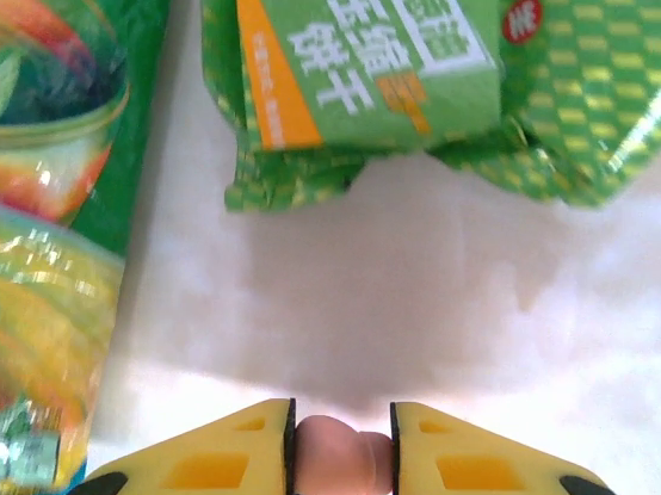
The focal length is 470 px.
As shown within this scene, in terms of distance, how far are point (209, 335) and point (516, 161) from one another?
0.234 ft

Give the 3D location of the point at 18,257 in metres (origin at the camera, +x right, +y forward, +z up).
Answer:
(-0.056, 0.085, -0.002)

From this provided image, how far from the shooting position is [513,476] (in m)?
0.062

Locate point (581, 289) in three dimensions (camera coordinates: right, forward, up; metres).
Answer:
(0.052, 0.095, -0.009)

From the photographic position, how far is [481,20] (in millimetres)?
69

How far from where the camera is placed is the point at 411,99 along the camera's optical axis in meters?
0.074

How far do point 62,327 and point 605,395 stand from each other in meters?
0.112

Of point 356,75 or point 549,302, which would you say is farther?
point 549,302

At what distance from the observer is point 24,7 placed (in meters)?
0.075

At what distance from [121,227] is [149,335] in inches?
1.05

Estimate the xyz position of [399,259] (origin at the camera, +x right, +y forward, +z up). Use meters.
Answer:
(0.014, 0.097, -0.002)

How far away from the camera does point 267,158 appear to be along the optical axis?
86 mm

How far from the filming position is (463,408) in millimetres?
102

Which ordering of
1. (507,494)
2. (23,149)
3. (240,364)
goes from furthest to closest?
(240,364) → (23,149) → (507,494)

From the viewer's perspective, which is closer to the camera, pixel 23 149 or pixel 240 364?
pixel 23 149

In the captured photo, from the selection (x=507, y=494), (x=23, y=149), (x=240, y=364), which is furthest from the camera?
(x=240, y=364)

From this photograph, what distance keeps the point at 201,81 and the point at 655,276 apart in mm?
100

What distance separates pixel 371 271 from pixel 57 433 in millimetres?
70

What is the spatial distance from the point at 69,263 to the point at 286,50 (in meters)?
0.055

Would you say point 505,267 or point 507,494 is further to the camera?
point 505,267

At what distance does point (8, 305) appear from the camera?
8.6 cm

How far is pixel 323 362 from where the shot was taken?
0.335ft

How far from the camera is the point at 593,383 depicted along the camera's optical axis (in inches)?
3.88
